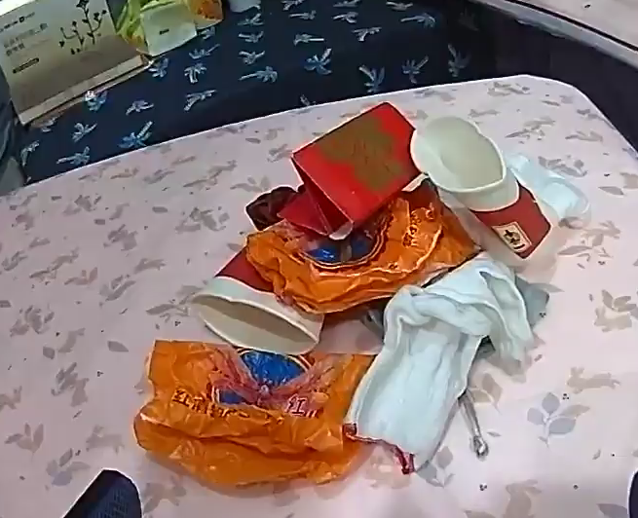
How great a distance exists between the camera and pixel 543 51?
845 millimetres

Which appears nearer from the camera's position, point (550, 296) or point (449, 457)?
point (449, 457)

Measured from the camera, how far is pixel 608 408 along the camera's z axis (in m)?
0.289

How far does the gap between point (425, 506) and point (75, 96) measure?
2.621 ft

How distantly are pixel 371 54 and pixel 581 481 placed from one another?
704mm

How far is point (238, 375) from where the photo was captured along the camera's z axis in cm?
35.4

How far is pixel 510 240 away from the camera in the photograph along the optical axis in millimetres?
324

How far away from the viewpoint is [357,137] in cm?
36.0

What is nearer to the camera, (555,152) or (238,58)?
(555,152)

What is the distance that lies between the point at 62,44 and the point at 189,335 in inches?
29.84

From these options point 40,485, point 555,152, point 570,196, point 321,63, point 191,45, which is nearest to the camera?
point 40,485

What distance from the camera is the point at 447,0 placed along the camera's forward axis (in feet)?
2.897

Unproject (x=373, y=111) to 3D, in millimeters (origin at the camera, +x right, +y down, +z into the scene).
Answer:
(34, -95, 376)

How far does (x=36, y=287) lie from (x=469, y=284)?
14.74 inches

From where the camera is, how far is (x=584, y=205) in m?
0.384

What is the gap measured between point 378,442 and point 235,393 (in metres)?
0.103

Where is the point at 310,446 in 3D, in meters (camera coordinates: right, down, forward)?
(-0.005, 0.090, 0.281)

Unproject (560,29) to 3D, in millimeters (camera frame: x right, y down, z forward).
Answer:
(280, -277, 635)

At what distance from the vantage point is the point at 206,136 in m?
0.605

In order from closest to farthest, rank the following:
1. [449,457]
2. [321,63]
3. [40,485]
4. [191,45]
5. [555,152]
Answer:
[449,457], [40,485], [555,152], [321,63], [191,45]

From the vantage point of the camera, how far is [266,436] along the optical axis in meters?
0.310

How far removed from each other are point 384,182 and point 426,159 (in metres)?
0.028
